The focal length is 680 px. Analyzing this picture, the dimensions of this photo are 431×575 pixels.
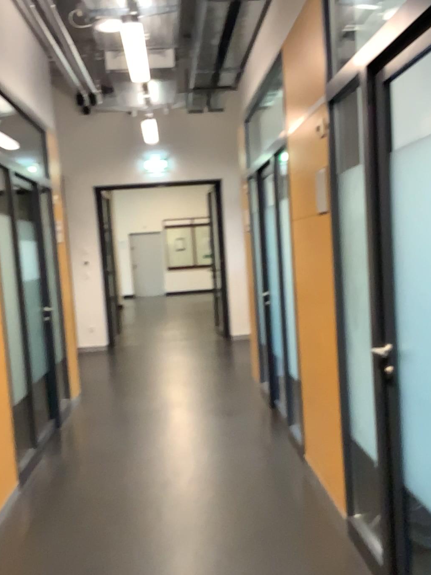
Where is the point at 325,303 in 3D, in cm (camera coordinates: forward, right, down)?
(334, 54, 8)

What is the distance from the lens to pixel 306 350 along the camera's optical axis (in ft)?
11.6

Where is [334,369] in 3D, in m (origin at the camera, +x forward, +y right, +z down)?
(3.40, 0.60, 0.41)

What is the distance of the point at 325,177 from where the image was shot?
319 centimetres

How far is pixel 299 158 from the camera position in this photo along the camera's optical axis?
3341mm

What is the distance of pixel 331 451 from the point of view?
3.51 meters

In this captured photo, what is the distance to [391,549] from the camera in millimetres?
2613

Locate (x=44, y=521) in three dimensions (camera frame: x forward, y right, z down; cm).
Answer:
(367, -93, 127)

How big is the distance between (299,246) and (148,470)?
1896 millimetres

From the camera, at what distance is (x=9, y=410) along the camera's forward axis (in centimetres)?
423

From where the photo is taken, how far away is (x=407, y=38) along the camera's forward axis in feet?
6.91

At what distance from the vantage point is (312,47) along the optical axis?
3657 millimetres

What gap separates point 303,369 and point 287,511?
76 cm

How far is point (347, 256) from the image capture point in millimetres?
3030
